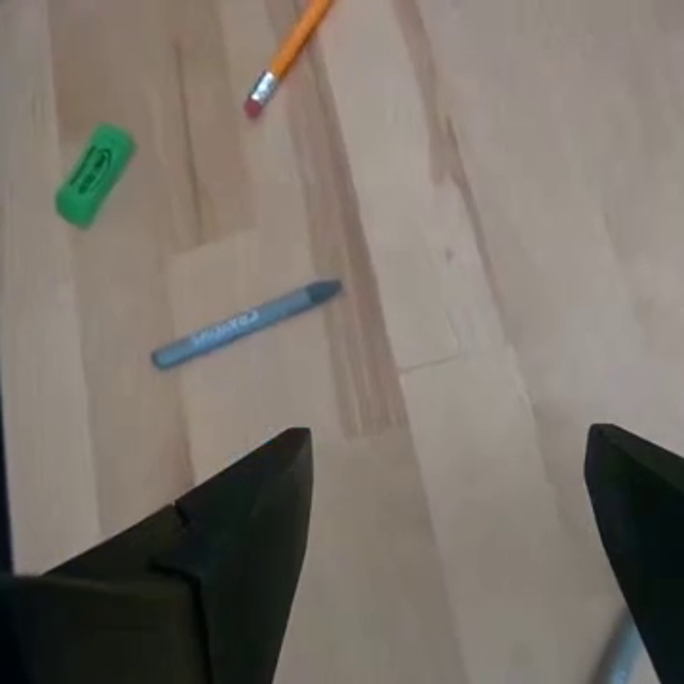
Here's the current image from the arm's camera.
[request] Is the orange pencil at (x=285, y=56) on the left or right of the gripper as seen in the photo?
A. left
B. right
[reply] A
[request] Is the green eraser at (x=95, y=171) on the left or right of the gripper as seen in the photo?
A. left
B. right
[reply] A
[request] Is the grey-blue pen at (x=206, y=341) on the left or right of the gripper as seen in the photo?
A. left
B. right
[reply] A
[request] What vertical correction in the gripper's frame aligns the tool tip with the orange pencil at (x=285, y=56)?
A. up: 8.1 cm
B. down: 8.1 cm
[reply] A
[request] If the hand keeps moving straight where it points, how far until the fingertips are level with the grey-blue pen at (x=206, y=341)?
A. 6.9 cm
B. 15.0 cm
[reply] B
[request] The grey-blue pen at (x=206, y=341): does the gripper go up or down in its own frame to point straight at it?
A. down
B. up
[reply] A
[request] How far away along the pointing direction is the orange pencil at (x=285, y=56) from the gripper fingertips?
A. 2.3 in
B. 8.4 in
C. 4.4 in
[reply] B
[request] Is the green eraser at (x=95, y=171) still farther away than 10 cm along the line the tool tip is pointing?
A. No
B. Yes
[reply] B
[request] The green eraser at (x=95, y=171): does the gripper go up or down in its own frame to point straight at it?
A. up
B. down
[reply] A
